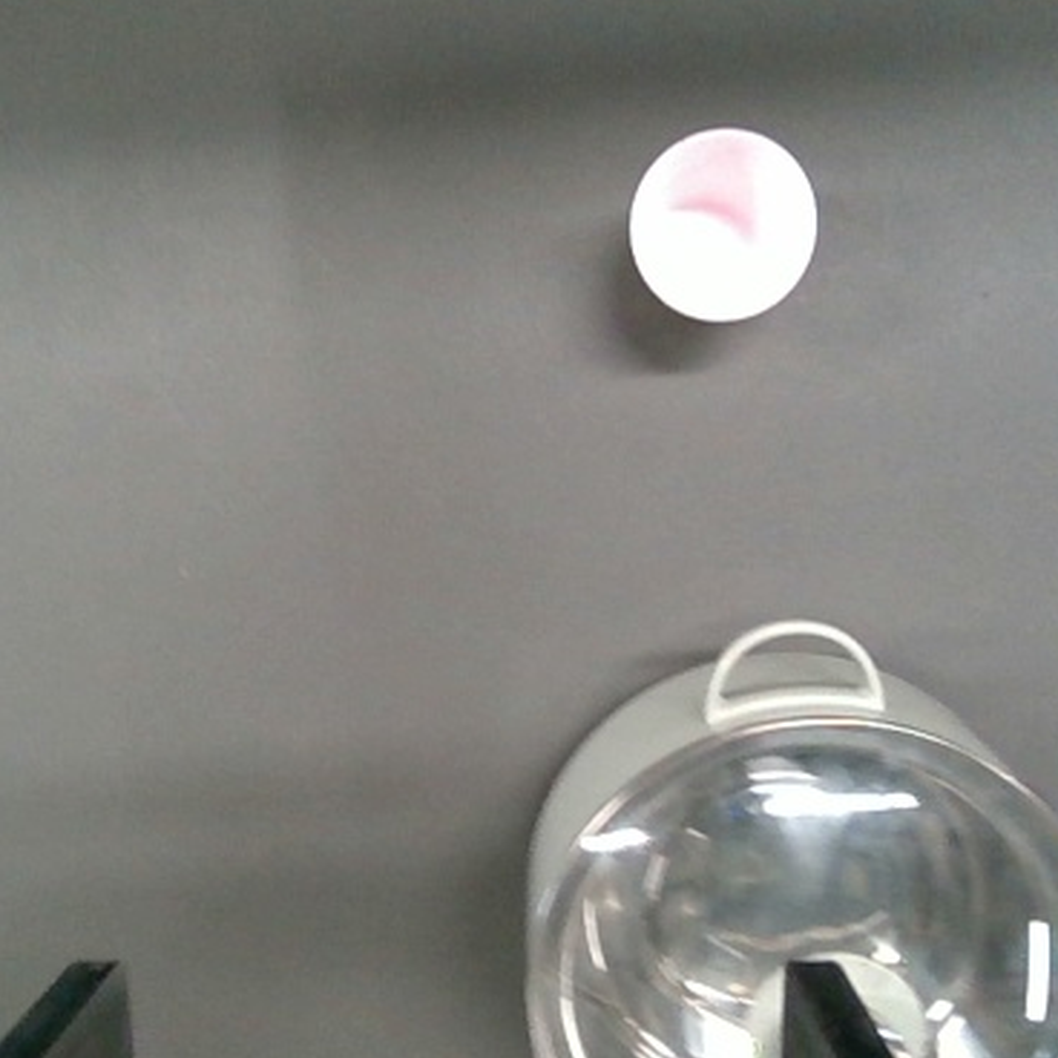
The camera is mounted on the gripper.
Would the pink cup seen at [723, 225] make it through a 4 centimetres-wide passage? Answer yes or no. No.
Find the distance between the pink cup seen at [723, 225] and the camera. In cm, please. Its depth is about 53.2 centimetres.
